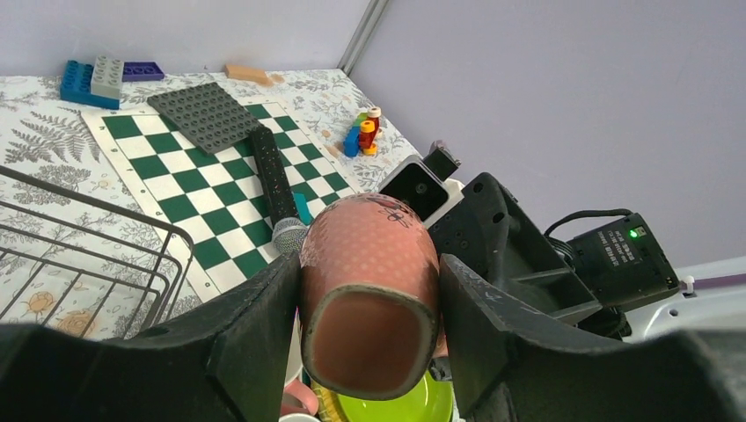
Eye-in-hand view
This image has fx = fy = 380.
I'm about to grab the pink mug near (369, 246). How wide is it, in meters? 0.048 m
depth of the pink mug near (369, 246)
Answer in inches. 5.5 in
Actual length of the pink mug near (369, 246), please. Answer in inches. 3.2 in
